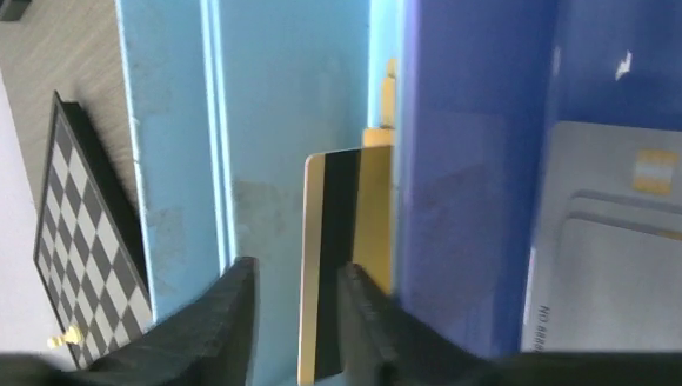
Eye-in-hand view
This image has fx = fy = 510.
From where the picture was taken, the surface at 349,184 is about 5.8 inches away.
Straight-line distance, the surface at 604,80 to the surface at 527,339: 3.3 inches.
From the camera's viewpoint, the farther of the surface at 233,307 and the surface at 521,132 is the surface at 521,132.
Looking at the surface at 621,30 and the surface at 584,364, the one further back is the surface at 621,30.
